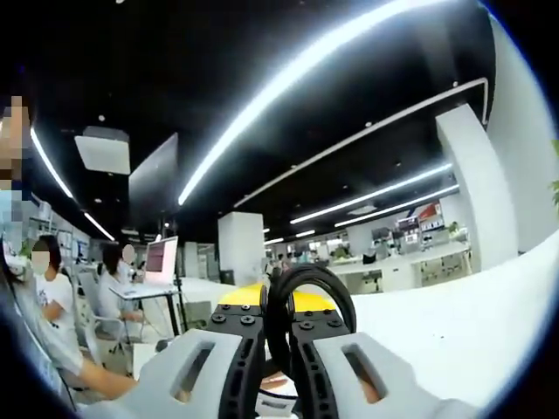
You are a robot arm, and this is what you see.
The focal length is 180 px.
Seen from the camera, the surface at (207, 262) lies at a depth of 517.9 centimetres.
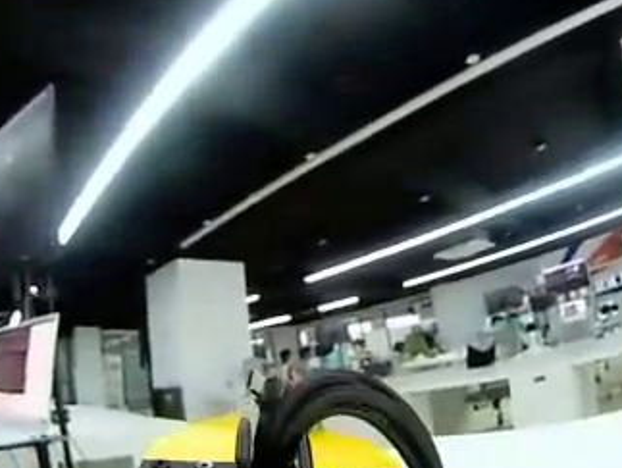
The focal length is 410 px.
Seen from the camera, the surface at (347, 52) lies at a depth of 253.8 centimetres.
